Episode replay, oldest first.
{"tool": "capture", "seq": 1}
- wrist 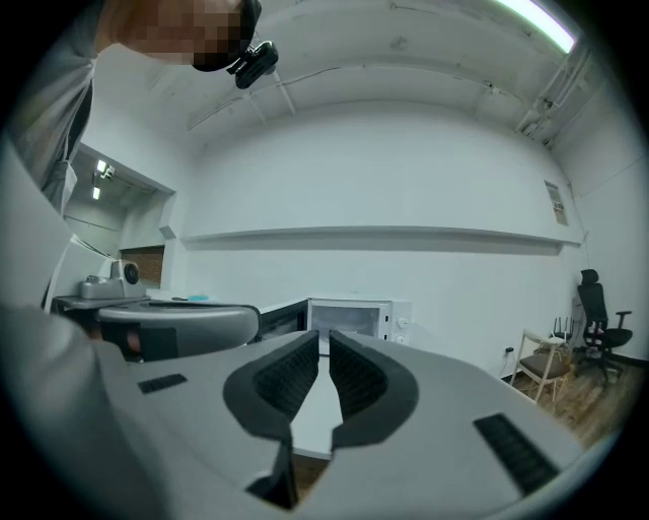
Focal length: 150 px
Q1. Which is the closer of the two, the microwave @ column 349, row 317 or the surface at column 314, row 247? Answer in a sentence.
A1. The microwave @ column 349, row 317 sits closer.

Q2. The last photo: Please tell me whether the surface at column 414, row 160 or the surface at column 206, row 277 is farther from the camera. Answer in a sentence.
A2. The surface at column 206, row 277 is further away.

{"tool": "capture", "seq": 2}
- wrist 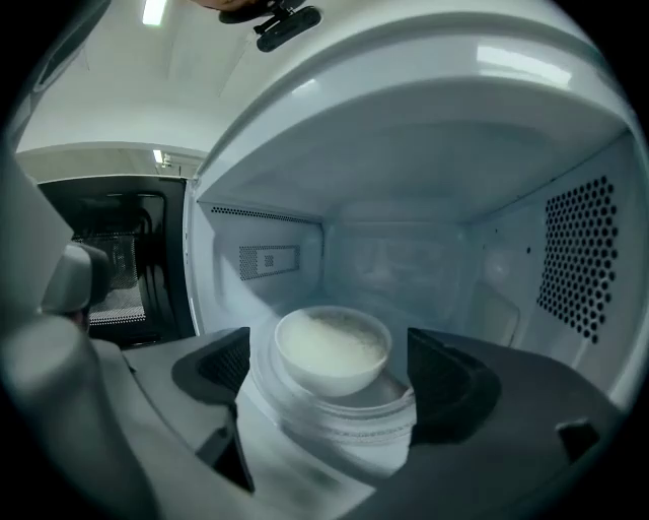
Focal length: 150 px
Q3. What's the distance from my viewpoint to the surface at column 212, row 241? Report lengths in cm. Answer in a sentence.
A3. The camera is 15.8 cm from the surface at column 212, row 241.

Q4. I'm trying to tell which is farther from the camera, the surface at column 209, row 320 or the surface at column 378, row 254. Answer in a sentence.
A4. The surface at column 378, row 254 is the farther one.

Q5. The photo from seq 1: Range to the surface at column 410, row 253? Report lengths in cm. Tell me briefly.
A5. Estimated at 108.5 cm.

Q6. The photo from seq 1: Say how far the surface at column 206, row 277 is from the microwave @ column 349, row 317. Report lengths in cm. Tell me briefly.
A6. Roughly 172.7 cm.

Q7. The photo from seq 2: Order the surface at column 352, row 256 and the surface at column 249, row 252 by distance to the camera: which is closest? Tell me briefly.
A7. Going with the surface at column 249, row 252.

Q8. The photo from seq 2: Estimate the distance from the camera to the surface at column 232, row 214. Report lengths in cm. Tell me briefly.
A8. Close to 17.2 cm.

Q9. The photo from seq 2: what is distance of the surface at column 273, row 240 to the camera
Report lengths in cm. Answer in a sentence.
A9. The surface at column 273, row 240 sits about 25.6 cm away.

